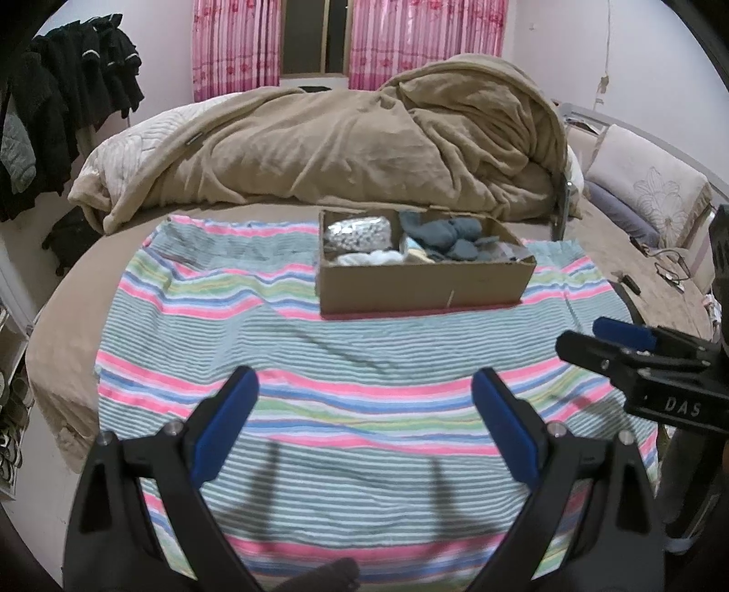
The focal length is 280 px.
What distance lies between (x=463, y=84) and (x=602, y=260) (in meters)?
0.56

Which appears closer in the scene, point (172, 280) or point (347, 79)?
point (172, 280)

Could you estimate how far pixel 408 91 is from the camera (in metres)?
0.58

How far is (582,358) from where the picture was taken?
0.380 ft

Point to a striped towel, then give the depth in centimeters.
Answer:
[346, 360], 25.5 centimeters

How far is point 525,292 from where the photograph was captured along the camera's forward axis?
0.34 metres

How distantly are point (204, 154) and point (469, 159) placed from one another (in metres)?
0.56

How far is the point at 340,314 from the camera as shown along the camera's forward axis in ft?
0.98

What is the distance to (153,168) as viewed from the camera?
413 mm

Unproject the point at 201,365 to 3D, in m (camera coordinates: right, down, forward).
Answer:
(-0.168, 0.074, 0.249)

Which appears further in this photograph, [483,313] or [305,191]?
[305,191]

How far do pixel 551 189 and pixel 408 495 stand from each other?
2.580ft

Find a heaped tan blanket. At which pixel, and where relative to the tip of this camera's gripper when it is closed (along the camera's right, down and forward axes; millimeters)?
(346, 137), offset (-31, -351, 369)

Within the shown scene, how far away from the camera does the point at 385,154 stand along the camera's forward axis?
50.8cm

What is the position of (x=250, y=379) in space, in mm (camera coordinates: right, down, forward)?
(-47, 36, 108)

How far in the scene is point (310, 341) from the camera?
0.26 metres

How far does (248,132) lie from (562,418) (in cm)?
69.2

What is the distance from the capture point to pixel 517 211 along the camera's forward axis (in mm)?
593

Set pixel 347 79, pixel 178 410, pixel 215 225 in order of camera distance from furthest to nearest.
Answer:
pixel 347 79, pixel 215 225, pixel 178 410

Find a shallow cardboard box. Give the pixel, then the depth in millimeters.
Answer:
(424, 285), 283 millimeters
